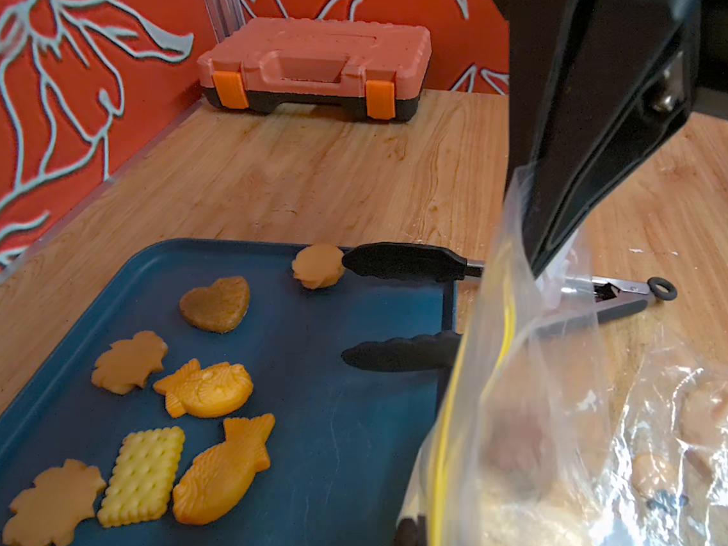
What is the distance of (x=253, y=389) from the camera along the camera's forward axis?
0.295 meters

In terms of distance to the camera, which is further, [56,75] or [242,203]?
[56,75]

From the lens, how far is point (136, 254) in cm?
39.7

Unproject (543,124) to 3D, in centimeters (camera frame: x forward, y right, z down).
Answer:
(11.6, 5.1, -3.9)

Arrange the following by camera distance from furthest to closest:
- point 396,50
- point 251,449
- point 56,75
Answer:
1. point 396,50
2. point 56,75
3. point 251,449

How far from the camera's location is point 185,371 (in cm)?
30.0

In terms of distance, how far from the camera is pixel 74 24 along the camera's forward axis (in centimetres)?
50.5

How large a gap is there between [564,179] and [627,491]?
0.649ft

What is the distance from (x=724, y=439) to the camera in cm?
22.8

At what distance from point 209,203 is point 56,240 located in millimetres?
131

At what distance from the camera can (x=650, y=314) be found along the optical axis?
0.988 feet

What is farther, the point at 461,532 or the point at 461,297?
the point at 461,297

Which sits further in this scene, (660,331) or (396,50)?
(396,50)

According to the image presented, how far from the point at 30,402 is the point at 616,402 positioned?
37.8 cm

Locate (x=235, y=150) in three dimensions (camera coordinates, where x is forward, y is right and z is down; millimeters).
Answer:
(538, -142, -131)

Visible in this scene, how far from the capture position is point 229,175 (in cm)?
50.3

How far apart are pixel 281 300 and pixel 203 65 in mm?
364

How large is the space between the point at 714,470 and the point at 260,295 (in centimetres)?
32.9

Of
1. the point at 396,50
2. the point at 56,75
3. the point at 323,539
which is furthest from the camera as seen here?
the point at 396,50

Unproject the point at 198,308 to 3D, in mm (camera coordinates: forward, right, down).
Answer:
(342, -118, 25)

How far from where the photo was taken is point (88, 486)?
0.843ft

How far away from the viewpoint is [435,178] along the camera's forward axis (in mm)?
463

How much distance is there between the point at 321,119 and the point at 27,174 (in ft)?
0.984
